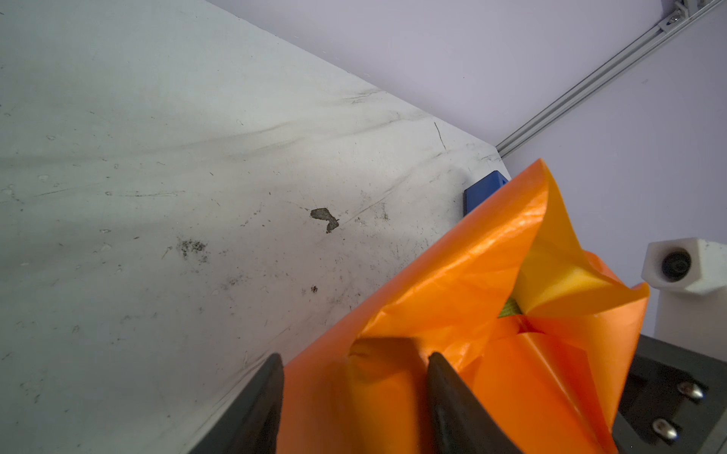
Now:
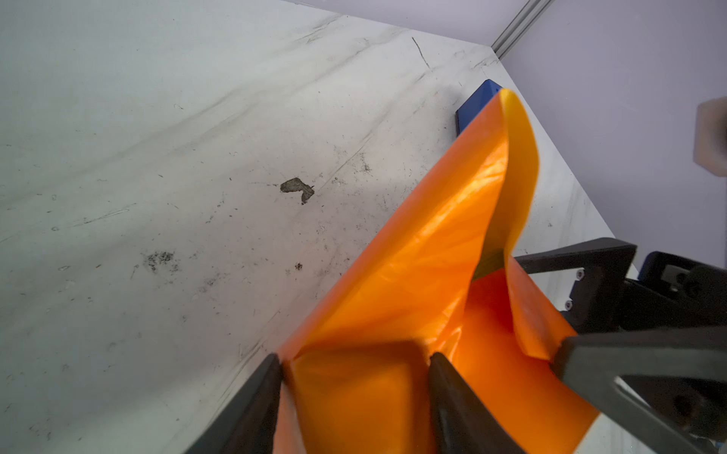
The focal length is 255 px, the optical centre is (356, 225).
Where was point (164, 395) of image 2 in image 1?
[162, 385]
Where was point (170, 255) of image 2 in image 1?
[203, 246]
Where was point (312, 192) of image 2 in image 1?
[337, 224]
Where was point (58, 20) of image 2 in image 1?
[163, 31]
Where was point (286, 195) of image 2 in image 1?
[314, 221]
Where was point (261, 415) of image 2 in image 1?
on the gripper
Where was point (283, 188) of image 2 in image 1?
[312, 214]
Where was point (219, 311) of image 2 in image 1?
[234, 312]
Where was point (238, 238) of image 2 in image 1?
[266, 248]
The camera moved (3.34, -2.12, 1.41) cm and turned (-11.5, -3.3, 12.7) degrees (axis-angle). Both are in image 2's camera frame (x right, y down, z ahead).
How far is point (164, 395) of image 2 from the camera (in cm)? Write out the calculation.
Same point in image 1: (162, 385)
Lens distortion: small, but non-square pixels can throw off triangulation
Estimated depth ≈ 15.9 cm
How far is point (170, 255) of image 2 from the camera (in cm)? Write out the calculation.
Same point in image 1: (203, 246)
Lens distortion: small
Without the rotation = (203, 246) rotated by (11.5, 3.3, -12.7) degrees = (226, 226)
Disparity in x = 226 - 170 = 56 px
Pixels from centre = 226 - 356 = -130 px
Depth = (focal length * move right - pixels from centre * move ahead) / disparity = (255 * 3.34 - (-130) * 1.41) / 56 = (851.7 - (-183.3)) / 56 = 1035 / 56 = 18.5 cm
